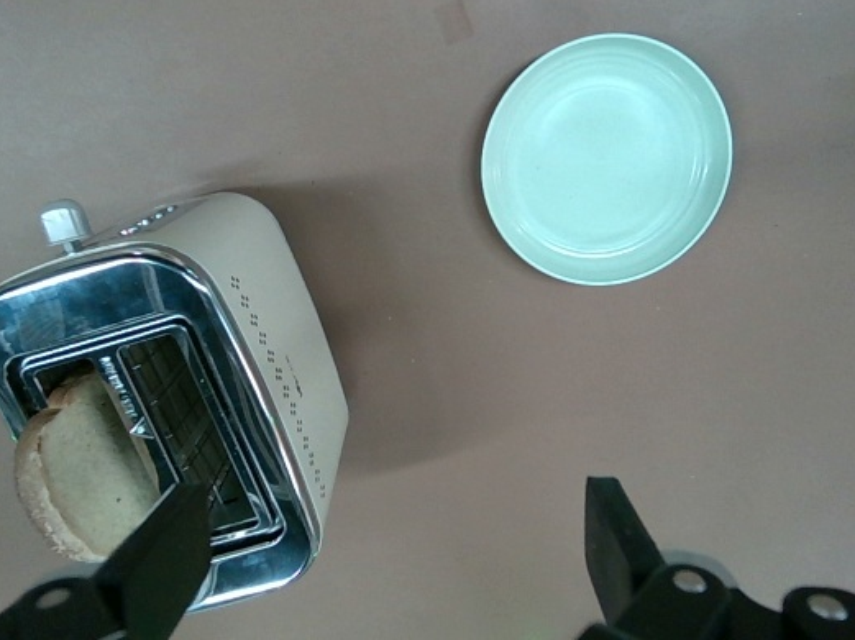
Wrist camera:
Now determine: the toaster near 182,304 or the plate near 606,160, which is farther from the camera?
the plate
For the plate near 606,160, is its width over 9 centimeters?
yes
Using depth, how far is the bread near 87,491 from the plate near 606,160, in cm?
42.7 centimeters
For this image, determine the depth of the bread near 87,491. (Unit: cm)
35.9 centimeters
